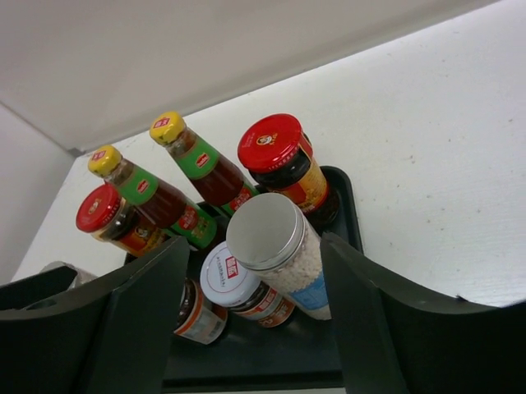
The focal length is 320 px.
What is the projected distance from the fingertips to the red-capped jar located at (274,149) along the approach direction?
13.8 centimetres
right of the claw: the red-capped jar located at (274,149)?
Yes
